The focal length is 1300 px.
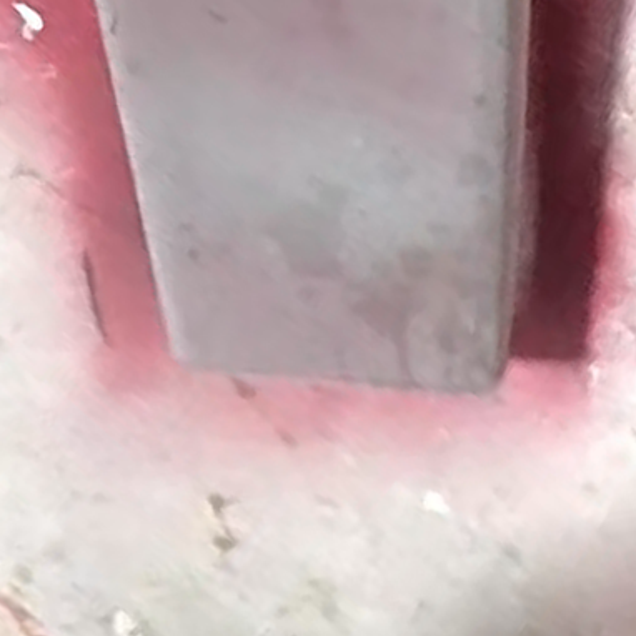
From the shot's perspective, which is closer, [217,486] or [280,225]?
[280,225]

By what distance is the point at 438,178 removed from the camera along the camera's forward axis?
0.536 metres

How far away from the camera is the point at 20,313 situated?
80.1 cm

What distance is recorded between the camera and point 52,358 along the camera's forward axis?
32.43 inches

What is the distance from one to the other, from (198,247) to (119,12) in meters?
0.118

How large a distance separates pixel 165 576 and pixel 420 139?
0.554 meters

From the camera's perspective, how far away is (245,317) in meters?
0.611

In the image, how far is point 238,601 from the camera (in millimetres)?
977

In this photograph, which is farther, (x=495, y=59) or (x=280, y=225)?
(x=280, y=225)

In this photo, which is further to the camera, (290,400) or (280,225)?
(290,400)

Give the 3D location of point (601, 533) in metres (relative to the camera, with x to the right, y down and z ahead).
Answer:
(0.181, 0.137, 0.833)

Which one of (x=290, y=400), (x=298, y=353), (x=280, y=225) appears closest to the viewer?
(x=280, y=225)

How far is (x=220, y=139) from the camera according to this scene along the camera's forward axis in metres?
0.541

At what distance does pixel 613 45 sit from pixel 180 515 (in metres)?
0.480

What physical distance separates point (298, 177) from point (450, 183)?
6.4 centimetres

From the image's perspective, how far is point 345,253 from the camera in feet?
1.859

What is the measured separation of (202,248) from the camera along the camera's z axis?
1.921 ft

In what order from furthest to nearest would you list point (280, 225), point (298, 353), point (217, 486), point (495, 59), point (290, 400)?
1. point (217, 486)
2. point (290, 400)
3. point (298, 353)
4. point (280, 225)
5. point (495, 59)

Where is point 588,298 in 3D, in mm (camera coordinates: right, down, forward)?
(148, -10, 707)

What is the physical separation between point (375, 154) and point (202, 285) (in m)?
0.121

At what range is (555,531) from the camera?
841 millimetres

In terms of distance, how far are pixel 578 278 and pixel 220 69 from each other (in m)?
0.269

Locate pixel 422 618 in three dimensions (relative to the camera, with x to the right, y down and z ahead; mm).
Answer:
(74, 211, 937)
